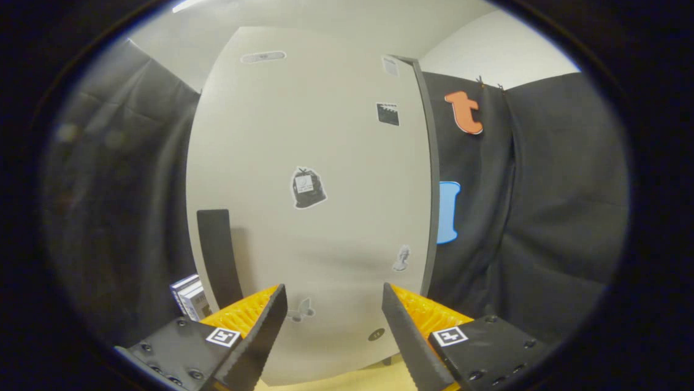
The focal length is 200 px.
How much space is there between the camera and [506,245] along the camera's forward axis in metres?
0.77

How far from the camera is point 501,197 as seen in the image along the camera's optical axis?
77.0cm

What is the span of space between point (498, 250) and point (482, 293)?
31.0 centimetres

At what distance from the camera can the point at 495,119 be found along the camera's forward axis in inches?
28.93

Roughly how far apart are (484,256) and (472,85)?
1.02 metres

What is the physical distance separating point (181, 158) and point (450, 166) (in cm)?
123.4

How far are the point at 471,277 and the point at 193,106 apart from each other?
1.79 meters

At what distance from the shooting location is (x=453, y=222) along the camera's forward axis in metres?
0.80

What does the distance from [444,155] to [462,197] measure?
225 millimetres

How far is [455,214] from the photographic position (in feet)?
2.62

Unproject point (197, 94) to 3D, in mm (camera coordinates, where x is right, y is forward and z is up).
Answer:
(-796, 722, 649)

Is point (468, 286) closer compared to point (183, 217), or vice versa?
point (183, 217)

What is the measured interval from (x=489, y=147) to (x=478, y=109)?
0.22 metres

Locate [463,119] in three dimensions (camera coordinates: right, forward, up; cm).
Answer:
(54.0, 75.7, 41.3)

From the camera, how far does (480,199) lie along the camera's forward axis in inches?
30.75

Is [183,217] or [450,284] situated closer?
[183,217]

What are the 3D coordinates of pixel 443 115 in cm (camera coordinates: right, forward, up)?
(43.3, 76.4, 41.7)

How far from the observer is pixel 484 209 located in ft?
2.56

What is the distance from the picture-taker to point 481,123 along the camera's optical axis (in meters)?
0.75

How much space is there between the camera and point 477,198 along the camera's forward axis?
2.571 ft
